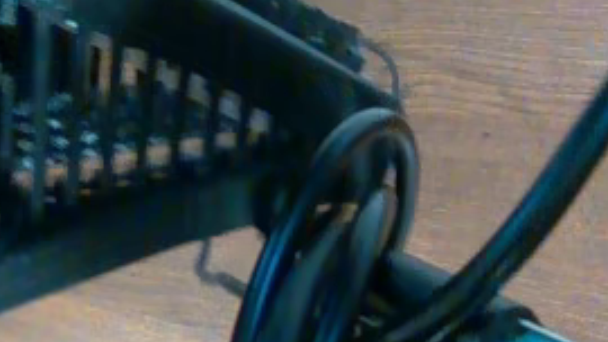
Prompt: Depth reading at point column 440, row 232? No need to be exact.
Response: roughly 448 millimetres

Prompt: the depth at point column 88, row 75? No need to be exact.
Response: roughly 94 millimetres

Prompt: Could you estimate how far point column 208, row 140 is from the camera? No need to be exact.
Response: roughly 108 millimetres

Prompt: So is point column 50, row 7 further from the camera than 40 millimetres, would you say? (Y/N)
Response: Y

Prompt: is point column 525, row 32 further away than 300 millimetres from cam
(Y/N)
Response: Y

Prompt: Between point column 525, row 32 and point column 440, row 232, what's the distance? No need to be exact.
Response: roughly 132 millimetres

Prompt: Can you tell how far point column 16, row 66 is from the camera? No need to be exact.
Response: roughly 89 millimetres

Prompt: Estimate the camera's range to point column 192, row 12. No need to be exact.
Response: roughly 97 millimetres

